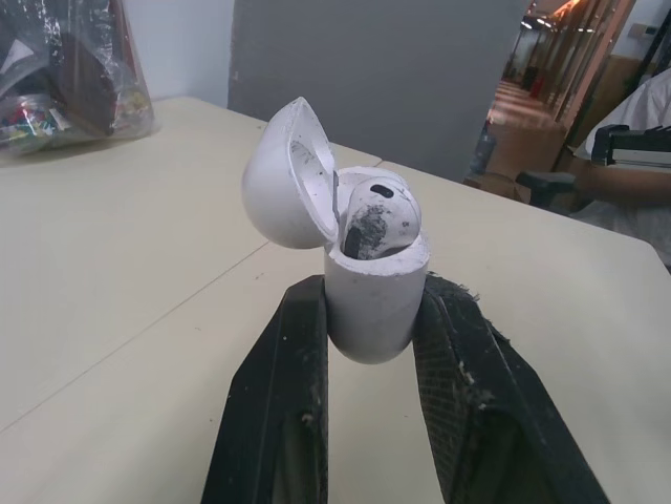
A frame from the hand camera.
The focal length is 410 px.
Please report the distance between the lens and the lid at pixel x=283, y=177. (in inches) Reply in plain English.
The z-distance from the camera to the lid at pixel x=283, y=177 is 2.7 inches.
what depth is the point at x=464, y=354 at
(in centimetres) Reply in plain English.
In this image, the depth of the point at x=464, y=354 is roughly 6.5 centimetres.
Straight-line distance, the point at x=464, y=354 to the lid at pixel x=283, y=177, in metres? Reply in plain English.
The real-world distance between the point at x=464, y=354 and the lid at pixel x=283, y=177 is approximately 0.040 metres.
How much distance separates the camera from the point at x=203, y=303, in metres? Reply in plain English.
The estimated depth of the point at x=203, y=303 from the camera is 0.300 metres.
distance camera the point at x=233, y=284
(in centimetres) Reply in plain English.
The estimated depth of the point at x=233, y=284 from the camera is 32.4 centimetres.
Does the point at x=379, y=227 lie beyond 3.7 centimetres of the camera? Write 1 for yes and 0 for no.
1
